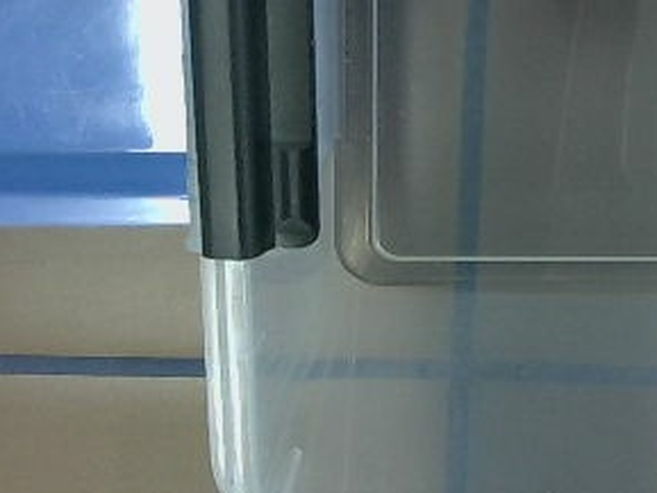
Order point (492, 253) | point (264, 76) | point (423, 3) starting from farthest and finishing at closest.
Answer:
point (492, 253)
point (423, 3)
point (264, 76)

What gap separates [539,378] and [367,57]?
0.181 m

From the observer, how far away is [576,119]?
47.2cm

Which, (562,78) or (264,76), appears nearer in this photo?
(264,76)

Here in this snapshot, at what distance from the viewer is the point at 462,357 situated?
52.2 centimetres

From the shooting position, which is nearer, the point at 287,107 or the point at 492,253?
the point at 287,107

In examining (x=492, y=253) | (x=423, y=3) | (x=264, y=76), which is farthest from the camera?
(x=492, y=253)

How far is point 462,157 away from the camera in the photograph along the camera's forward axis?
0.483 m

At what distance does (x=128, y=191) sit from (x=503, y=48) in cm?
17.8

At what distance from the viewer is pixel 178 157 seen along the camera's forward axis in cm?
49.1

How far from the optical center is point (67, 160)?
1.623ft

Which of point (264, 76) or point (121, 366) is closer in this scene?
point (264, 76)

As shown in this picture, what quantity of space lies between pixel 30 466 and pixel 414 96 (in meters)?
0.273

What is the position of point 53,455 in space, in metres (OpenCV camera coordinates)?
(-0.137, 0.104, 0.559)

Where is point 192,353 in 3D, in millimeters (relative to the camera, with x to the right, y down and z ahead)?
(-66, 51, 532)

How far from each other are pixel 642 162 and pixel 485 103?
0.256ft

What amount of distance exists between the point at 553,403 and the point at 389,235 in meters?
0.121

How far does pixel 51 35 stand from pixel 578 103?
0.237 m

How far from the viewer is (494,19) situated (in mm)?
457

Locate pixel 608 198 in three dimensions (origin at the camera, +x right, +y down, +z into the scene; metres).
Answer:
(0.130, -0.022, 0.486)

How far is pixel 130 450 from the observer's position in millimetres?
555

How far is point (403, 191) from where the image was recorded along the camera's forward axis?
1.610 feet

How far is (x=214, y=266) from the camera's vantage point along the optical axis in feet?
1.028
